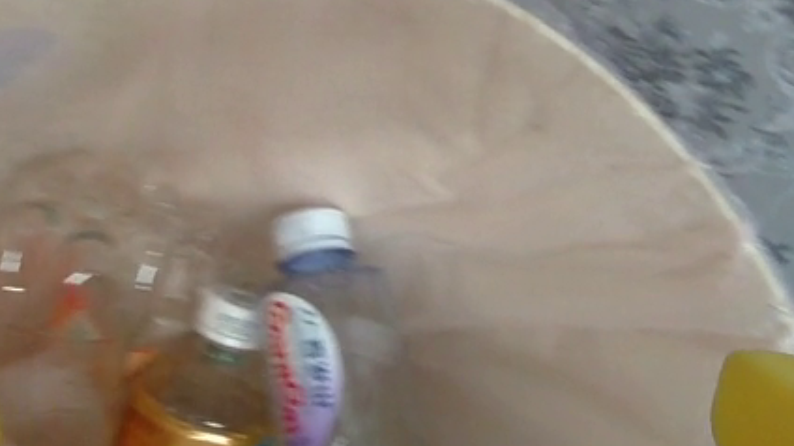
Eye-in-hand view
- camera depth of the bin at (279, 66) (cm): 22.4
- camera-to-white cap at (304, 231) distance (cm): 30.0
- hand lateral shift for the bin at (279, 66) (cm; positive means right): -2.1
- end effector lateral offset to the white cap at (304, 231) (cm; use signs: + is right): -1.8
